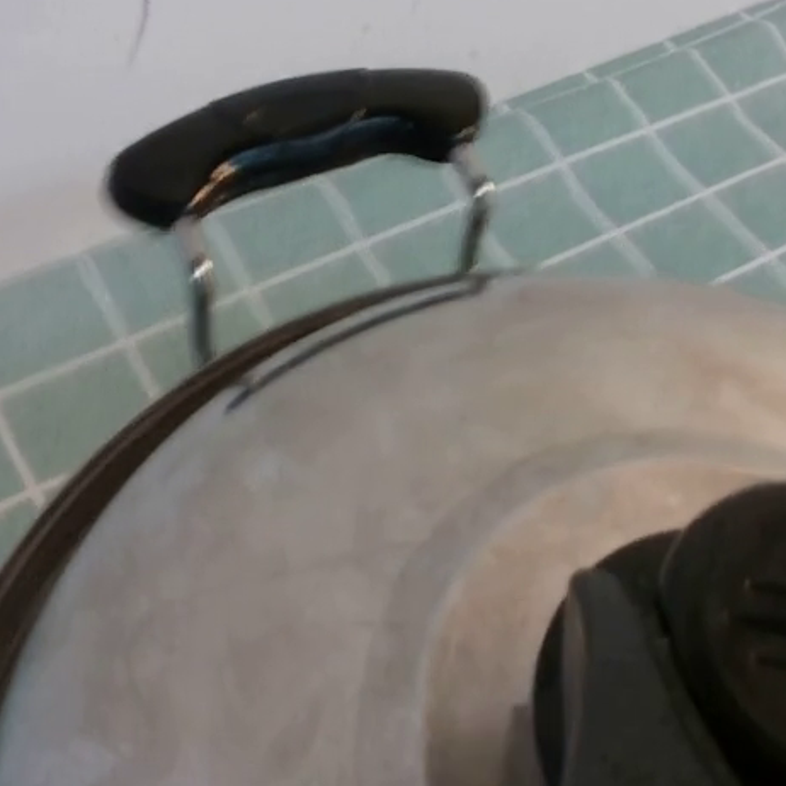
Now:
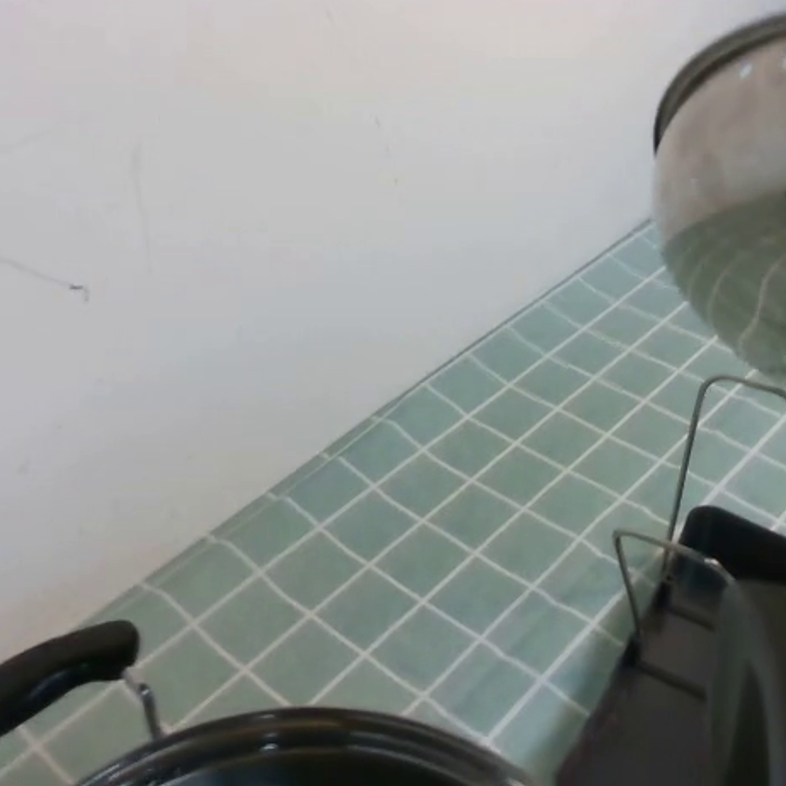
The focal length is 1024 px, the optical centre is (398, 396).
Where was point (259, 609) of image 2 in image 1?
[560, 201]
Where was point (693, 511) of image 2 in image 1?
out of view
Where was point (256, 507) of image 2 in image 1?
[569, 84]
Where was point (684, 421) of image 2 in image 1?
out of view
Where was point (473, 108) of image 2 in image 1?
out of view
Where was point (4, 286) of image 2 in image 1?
out of view
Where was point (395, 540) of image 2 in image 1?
[751, 170]
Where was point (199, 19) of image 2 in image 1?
out of view
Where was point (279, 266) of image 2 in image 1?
out of view
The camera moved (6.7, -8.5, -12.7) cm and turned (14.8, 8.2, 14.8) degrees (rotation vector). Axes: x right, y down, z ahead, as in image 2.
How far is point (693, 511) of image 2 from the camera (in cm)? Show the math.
Match in image 1: out of view, so can't triangulate
Depth ≈ 58.8 cm
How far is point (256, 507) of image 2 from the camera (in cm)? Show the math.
Match in image 1: (569, 84)
Lens distortion: small
Corrected for the turn = (569, 84) rotated by (-14.8, -8.2, -14.8) degrees = (370, 344)
Parallax in y = 344 - 507 = -163 px
Pixels from centre = 344 - 396 = -52 px
Depth = (focal length * move down - pixels from centre * move ahead) / parallax = (1024 * (-8.5) - (-52) * (-12.7)) / (-163) = (-8704 - 660.4) / (-163) = -9364.4 / (-163) = 57.5 cm
